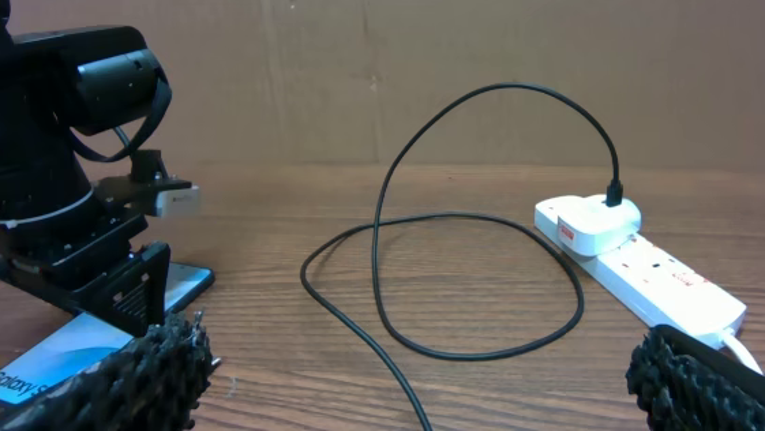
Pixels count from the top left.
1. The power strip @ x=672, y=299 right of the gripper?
yes
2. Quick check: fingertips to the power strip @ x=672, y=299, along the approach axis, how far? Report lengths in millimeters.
193
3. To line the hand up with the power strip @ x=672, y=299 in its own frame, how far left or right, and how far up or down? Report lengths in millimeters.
180 to the right / 144 down
